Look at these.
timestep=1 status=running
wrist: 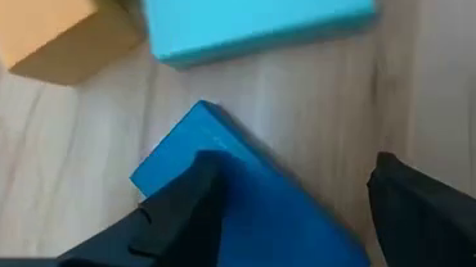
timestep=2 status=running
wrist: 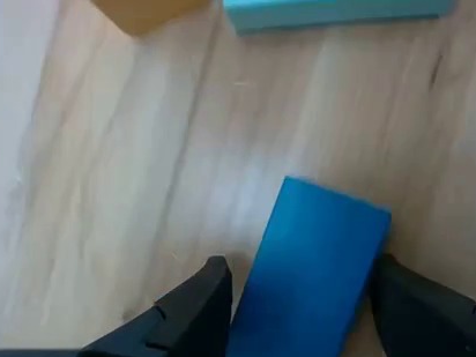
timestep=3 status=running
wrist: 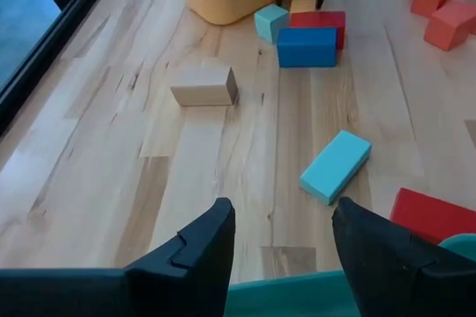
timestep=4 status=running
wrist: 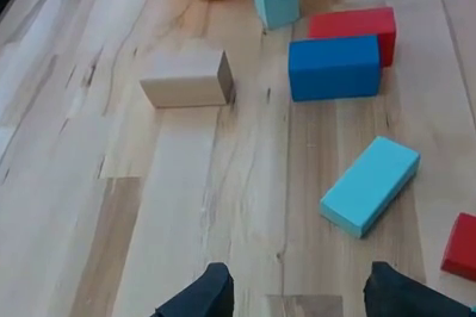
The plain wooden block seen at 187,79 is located 211 millimetres from the end effector's fingertips.
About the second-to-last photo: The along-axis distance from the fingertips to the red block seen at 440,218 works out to 72 millimetres.
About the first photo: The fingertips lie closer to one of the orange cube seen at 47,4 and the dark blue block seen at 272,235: the dark blue block.
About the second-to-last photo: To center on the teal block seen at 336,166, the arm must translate right.
